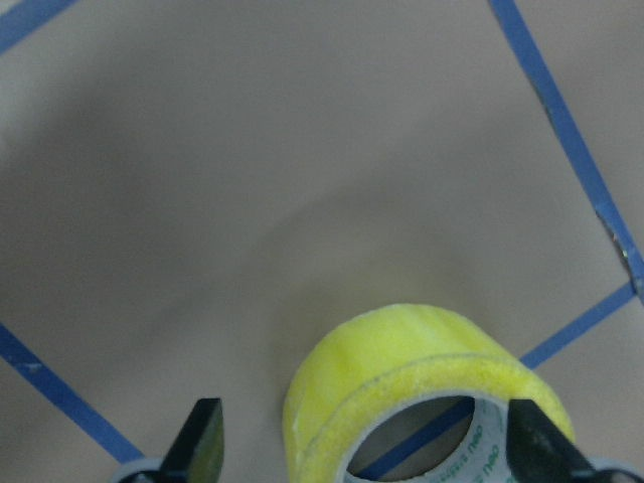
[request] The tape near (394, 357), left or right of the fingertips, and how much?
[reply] right by 13 mm
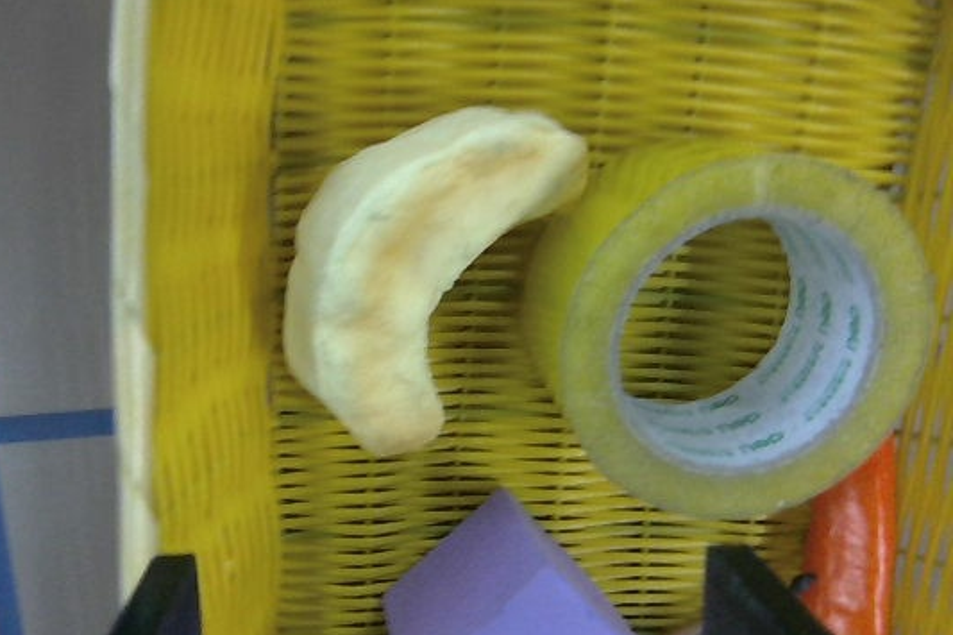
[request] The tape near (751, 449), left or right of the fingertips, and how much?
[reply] right by 102 mm
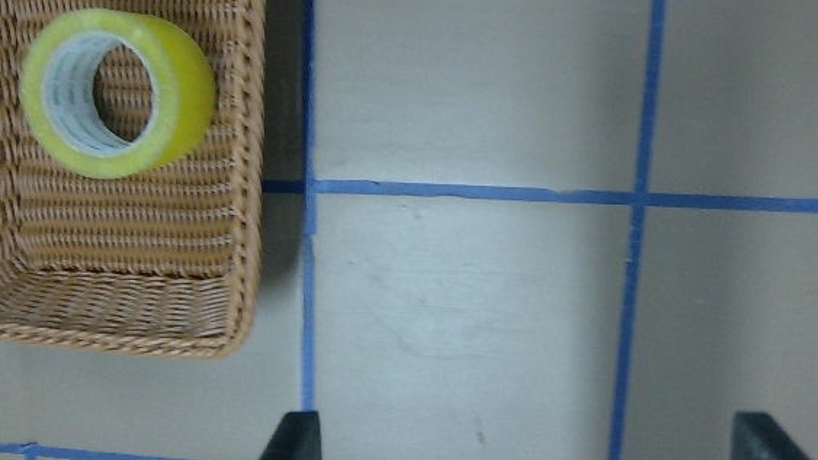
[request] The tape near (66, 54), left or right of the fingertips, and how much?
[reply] left by 281 mm
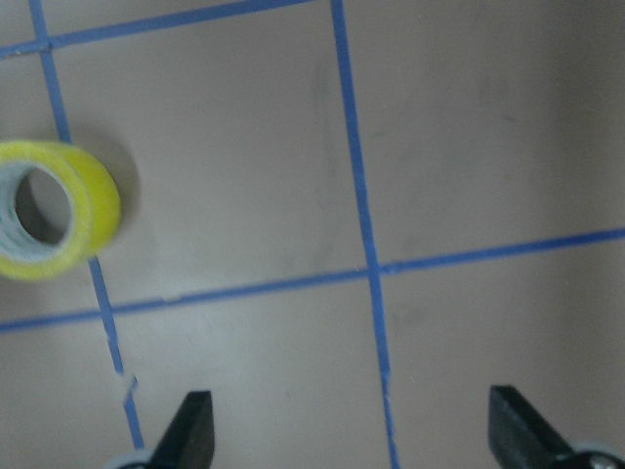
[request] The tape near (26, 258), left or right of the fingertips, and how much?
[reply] left by 243 mm
